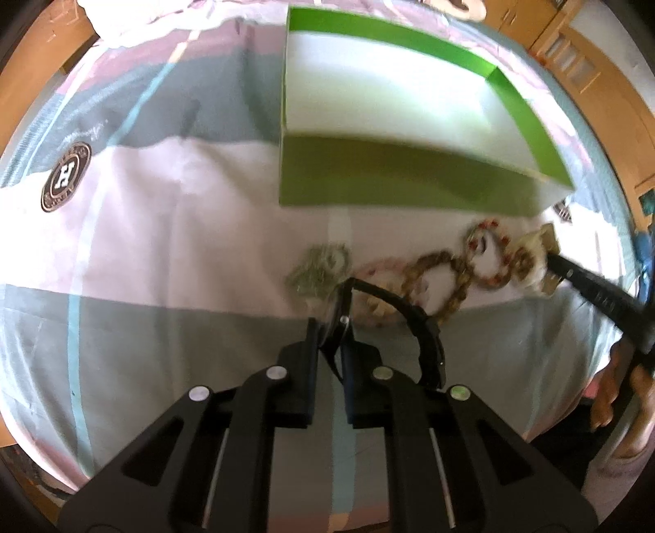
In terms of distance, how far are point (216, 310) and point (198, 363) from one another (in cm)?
3.6

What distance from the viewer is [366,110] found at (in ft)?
0.682

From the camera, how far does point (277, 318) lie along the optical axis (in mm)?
145

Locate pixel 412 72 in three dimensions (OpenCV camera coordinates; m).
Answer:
(0.107, -0.237, 0.238)

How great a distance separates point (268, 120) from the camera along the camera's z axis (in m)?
0.184

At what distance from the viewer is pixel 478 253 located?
0.616ft

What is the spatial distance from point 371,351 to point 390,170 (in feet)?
0.318

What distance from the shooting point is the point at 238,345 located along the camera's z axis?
5.37 inches

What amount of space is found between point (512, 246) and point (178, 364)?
11.23 inches

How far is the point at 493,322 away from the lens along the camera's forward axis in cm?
17.2

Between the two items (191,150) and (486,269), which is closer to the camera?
(191,150)

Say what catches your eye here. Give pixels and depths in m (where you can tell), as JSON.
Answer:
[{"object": "pink bracelet", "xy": [376, 268]}, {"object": "striped bedsheet", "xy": [164, 229], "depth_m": 0.145}, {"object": "green brooch", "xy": [323, 267], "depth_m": 0.158}, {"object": "black watch", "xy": [409, 315]}]

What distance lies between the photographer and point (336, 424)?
132 mm

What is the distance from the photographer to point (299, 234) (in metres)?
0.162

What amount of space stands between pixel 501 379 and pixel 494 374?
1.2 centimetres

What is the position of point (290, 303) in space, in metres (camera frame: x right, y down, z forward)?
(-0.023, 0.025, 0.149)

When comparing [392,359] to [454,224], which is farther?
[454,224]

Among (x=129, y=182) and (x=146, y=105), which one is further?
(x=146, y=105)
